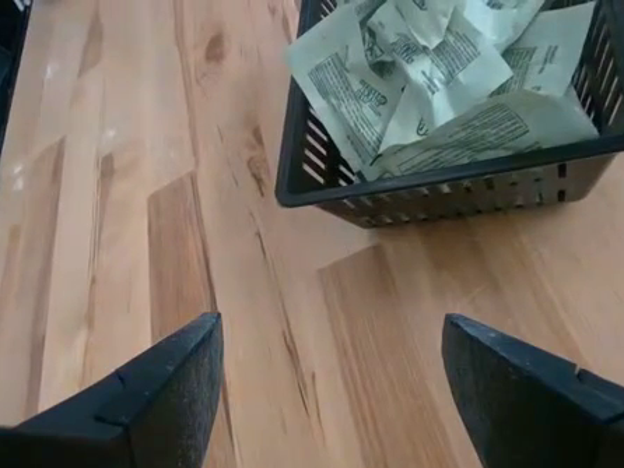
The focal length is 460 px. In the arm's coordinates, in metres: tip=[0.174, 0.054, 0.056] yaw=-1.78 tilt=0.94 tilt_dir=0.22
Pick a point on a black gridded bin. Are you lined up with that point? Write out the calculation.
Black gridded bin: at (544, 176)
Going straight down, the gripper lands at: (428, 382)
Gap right in the picture ≈ 0.053 m
Gap up in the picture ≈ 0.049 m
Picture right, in the arm's axes = (cos(yaw), sin(yaw)) = (cos(-1.78), sin(-1.78)) = (-0.208, -0.978)
Picture up, in the arm's axes = (-sin(yaw), cos(yaw)) = (0.978, -0.208)
Move = gap right * picture right + gap up * picture up = 0.053 * (-0.208, -0.978) + 0.049 * (0.978, -0.208) = (0.037, -0.062) m
Target = tip + move = (0.174, 0.054) + (0.037, -0.062) = (0.211, -0.008) m
Length of the move = sqrt(0.037^2 + (-0.062)^2) = 0.072 m
Lined up (within 0.02 m)? 0.072 >= 0.02, so no
